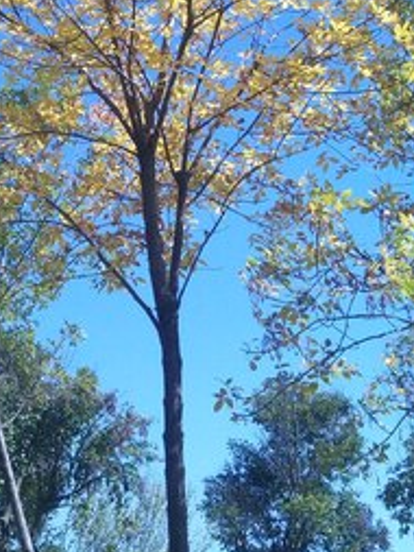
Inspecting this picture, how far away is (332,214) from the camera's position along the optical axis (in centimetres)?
634

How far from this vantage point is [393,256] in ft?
20.6

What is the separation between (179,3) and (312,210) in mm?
1466

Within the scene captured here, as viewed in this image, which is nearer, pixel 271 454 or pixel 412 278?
pixel 412 278

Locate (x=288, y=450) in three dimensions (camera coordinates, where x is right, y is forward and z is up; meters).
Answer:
(1.20, 17.91, -2.59)

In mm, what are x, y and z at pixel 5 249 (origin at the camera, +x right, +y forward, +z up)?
(-1731, 9881, 222)

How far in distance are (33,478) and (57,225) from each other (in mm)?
12985

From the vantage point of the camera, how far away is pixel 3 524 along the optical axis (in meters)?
19.1

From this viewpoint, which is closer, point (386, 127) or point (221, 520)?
point (386, 127)

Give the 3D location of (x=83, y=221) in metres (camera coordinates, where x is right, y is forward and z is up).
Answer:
(-0.68, 6.43, 0.30)

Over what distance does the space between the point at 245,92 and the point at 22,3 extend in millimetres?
1222

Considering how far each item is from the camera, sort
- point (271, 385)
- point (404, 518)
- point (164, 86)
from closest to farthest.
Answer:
point (164, 86) < point (271, 385) < point (404, 518)

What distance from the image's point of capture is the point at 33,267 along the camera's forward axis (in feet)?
26.0

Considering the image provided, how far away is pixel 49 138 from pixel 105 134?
0.37 meters

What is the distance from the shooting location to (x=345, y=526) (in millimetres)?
17869

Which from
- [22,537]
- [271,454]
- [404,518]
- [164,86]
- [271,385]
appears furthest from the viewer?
[271,454]

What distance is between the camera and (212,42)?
18.9ft

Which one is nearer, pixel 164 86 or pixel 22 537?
pixel 164 86

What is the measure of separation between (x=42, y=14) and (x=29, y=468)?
1380 cm

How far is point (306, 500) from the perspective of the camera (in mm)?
17080

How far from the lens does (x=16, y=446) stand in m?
18.4

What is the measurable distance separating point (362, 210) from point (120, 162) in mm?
1371

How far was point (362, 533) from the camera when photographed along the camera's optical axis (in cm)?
1831
